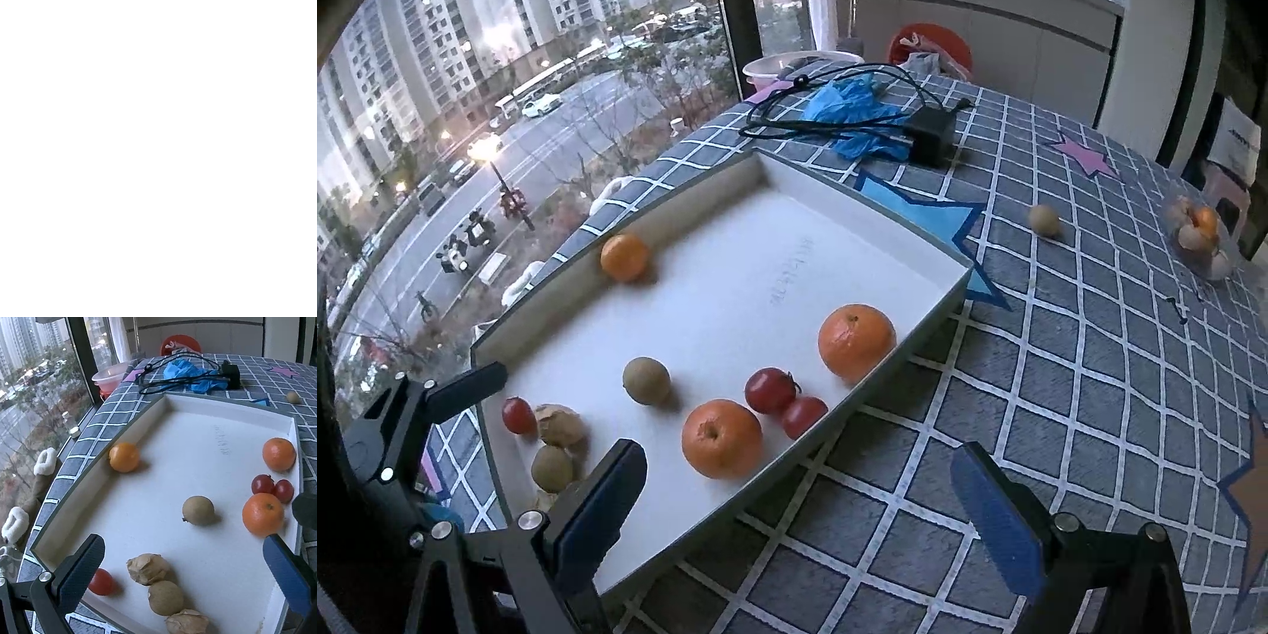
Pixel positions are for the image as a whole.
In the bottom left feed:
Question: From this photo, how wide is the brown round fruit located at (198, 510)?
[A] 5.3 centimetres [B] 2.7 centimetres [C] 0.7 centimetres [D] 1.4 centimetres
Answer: [B]

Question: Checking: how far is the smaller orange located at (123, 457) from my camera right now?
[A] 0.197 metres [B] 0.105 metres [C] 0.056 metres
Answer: [A]

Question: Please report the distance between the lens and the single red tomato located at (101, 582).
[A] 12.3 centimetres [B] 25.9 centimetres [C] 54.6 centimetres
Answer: [A]

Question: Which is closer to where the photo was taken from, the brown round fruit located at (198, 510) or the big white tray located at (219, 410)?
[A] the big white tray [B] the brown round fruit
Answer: [B]

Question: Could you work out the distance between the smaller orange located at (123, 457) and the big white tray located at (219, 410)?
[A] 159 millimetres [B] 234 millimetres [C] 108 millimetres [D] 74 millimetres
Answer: [A]

